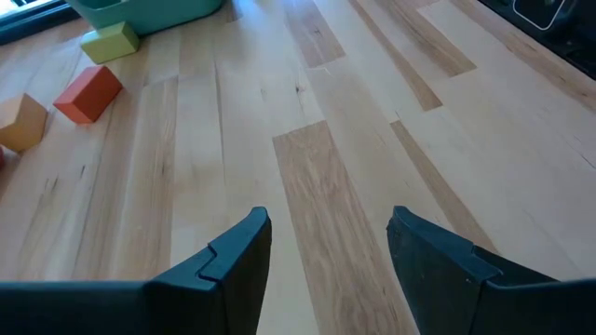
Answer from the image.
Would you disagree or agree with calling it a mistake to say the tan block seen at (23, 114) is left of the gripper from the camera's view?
disagree

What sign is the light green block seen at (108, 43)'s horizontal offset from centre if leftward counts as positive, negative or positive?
positive

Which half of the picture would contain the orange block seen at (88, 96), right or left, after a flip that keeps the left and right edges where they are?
left

